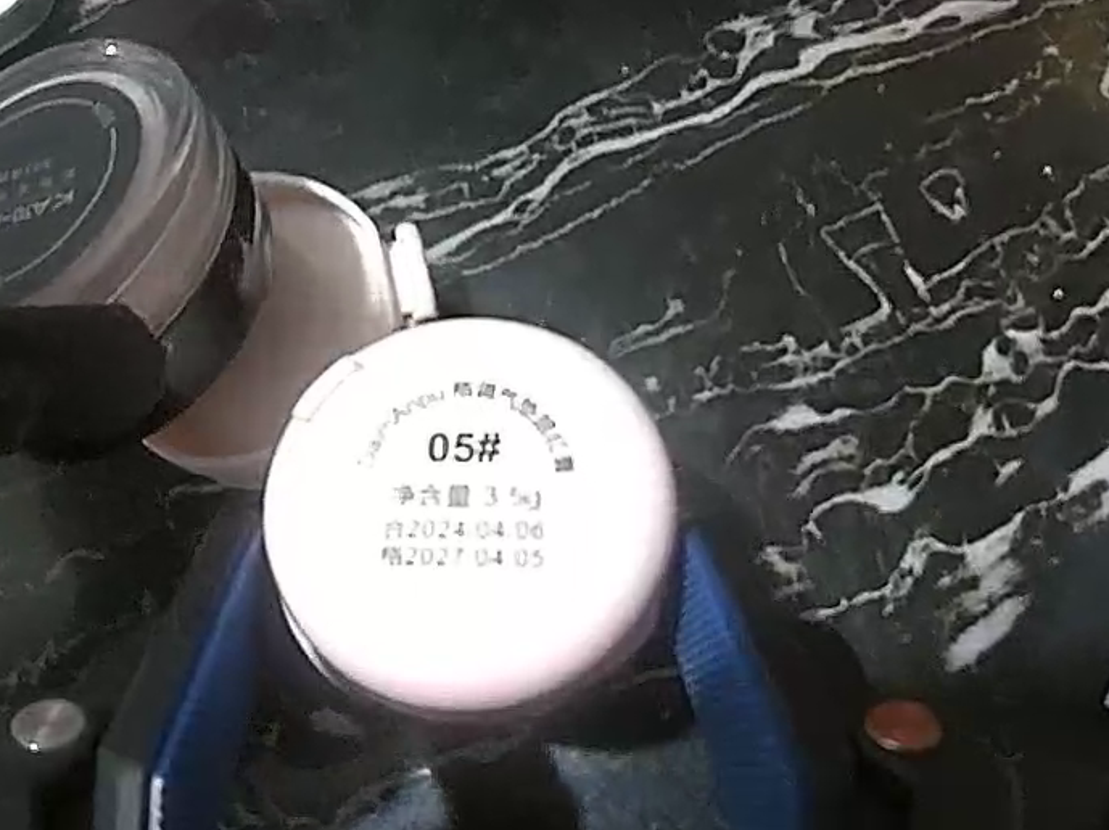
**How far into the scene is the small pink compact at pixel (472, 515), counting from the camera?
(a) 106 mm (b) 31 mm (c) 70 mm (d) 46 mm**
(a) 106 mm

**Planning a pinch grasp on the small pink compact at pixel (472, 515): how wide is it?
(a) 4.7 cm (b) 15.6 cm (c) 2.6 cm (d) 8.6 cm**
(a) 4.7 cm

